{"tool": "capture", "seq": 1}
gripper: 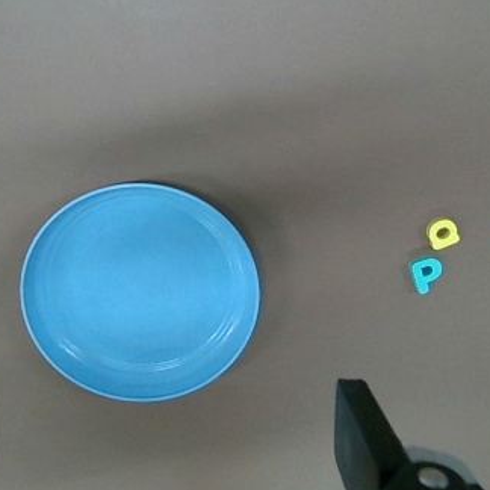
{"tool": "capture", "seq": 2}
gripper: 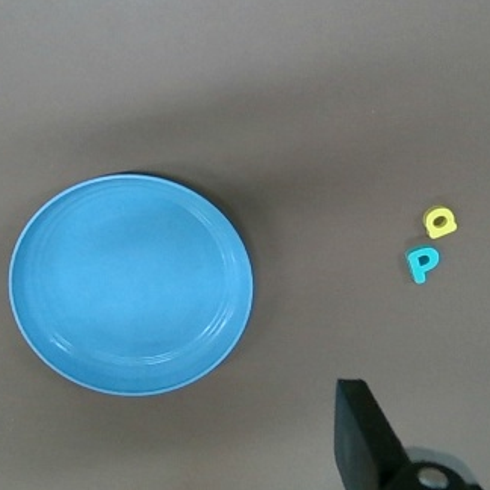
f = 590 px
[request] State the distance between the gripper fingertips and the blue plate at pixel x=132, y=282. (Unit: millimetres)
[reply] 334 mm
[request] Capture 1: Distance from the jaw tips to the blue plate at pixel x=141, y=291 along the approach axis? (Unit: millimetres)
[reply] 335 mm
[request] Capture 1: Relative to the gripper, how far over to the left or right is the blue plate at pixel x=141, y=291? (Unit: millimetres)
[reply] left: 42 mm
